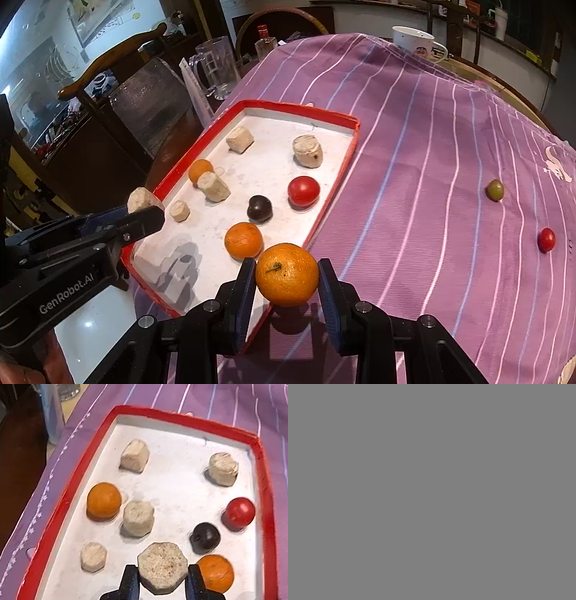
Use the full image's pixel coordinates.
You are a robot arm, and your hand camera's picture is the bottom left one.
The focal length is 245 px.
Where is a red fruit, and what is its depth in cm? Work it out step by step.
Position in the image: (240, 513)
Opposite edges: (227, 503), (248, 524)
Apparent size = √((248 − 227)² + (524 − 503)²) = 30 px
True size ≈ 3.0 cm
Distance from the camera = focal length × true size ÷ apparent size = 245 × 3.0 ÷ 30 = 24.5 cm
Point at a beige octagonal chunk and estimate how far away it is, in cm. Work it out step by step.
Position in the image: (162, 569)
Opposite edges: (143, 586), (180, 549)
Apparent size = √((180 − 143)² + (586 − 549)²) = 52 px
True size ≈ 2.5 cm
Distance from the camera = focal length × true size ÷ apparent size = 245 × 2.5 ÷ 52 = 11.8 cm
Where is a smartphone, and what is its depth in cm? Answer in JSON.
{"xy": [50, 400], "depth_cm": 27.2}
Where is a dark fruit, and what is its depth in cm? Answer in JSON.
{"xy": [204, 538], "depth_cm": 21.6}
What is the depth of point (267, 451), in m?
0.330
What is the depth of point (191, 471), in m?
0.288
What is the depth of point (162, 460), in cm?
29.2
